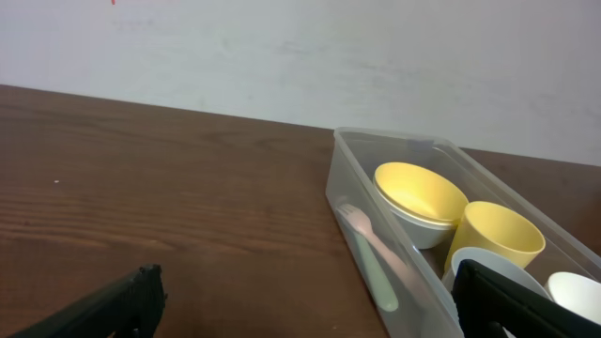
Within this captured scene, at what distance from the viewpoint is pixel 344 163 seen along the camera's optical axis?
0.362 m

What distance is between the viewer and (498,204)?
0.363m

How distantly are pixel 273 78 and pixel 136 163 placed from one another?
11.08 inches

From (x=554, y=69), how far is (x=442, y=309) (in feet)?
2.166

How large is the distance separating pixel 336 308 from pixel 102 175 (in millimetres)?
318

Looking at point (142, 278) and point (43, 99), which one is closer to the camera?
point (142, 278)

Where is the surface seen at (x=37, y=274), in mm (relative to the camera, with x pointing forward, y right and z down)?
(254, -224, 88)

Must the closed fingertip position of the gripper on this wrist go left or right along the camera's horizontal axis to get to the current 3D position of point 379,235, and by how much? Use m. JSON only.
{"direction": "right", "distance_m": 0.079}

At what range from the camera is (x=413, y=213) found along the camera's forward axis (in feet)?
1.120

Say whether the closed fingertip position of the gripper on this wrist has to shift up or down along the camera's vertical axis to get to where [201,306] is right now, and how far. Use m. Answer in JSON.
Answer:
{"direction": "down", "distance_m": 0.085}

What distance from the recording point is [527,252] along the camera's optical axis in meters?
0.295

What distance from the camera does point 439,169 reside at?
0.452 m

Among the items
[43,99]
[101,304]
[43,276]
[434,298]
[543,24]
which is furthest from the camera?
[543,24]

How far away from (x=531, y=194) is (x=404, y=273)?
48.0 cm

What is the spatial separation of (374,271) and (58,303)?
0.280 m

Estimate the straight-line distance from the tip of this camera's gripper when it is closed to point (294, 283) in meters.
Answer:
0.222

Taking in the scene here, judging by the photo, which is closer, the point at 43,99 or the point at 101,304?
the point at 101,304

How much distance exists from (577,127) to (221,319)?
2.868 feet

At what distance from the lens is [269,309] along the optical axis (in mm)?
273

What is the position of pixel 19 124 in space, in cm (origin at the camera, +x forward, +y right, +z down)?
(42.6, -40.1, -6.4)

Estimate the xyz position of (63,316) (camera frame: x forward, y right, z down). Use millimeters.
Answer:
(62, -49, 30)

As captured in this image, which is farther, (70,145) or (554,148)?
(554,148)

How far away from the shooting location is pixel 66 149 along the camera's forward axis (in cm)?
40.0

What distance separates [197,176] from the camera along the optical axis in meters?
0.413

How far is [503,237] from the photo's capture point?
324 millimetres

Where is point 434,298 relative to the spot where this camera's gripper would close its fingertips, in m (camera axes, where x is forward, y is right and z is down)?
(0.123, 0.096, 0.059)

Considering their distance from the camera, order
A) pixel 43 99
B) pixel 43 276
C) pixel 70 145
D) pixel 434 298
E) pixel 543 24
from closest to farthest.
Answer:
pixel 434 298
pixel 43 276
pixel 70 145
pixel 43 99
pixel 543 24
